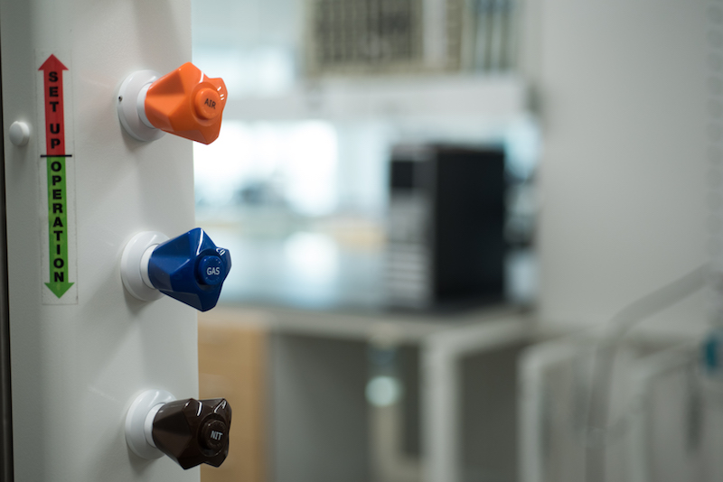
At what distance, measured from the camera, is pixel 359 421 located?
7.61ft

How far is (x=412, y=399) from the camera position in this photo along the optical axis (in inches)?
98.0

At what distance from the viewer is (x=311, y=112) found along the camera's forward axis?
208cm

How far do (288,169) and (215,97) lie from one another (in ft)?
13.4

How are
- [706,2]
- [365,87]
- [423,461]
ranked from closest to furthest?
[706,2] → [365,87] → [423,461]

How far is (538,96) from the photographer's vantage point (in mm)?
1924

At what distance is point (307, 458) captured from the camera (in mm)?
2043

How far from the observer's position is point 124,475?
14.9 inches

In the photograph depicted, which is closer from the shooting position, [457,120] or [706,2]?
[706,2]

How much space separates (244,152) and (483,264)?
2.86m

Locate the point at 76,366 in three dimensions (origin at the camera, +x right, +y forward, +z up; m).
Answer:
(-0.15, 0.35, -0.06)

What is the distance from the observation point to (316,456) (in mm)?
2082

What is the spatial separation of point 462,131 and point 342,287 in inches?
34.3

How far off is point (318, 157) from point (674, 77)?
3274 mm

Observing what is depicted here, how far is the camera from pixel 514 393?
85.9 inches

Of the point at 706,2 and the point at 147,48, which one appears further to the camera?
the point at 706,2

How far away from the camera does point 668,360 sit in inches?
60.2

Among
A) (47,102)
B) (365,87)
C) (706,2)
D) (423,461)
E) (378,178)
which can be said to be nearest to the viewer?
(47,102)

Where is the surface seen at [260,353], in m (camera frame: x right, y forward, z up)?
(-0.28, 1.89, -0.31)

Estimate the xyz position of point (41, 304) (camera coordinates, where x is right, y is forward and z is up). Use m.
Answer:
(-0.17, 0.36, -0.03)

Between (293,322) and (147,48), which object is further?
(293,322)

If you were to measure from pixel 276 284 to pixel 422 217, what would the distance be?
65 cm

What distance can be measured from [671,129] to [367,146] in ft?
10.7
